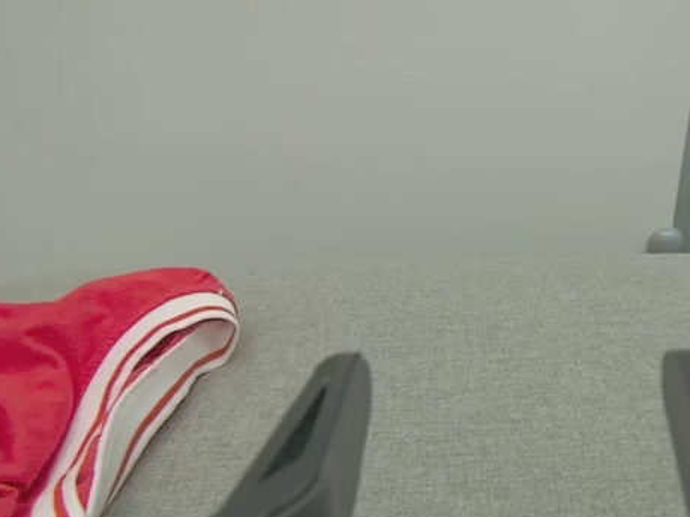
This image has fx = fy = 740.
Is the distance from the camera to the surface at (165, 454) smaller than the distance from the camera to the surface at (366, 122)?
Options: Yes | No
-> Yes
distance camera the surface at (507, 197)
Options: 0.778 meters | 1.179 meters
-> 0.778 meters
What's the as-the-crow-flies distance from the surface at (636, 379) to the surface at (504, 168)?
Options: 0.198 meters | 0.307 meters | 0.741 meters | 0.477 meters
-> 0.477 meters
